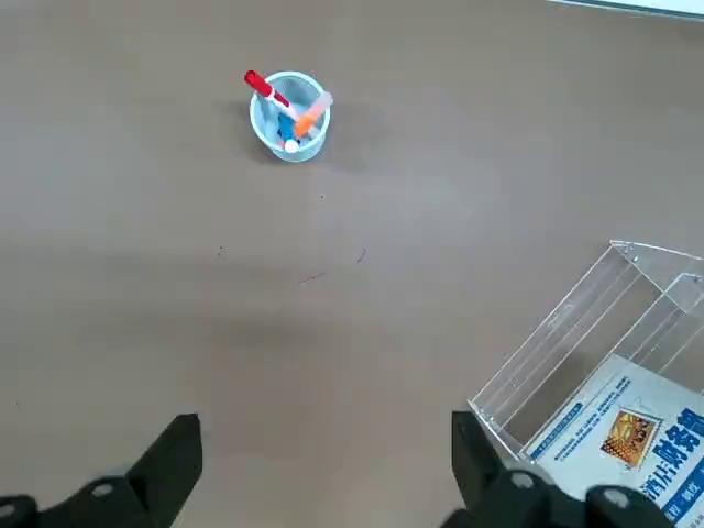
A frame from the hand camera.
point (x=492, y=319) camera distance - 613 mm
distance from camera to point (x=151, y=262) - 585 mm
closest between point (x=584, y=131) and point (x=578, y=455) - Point (x=578, y=455)
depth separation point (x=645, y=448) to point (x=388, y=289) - 164 mm
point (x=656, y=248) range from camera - 612 mm
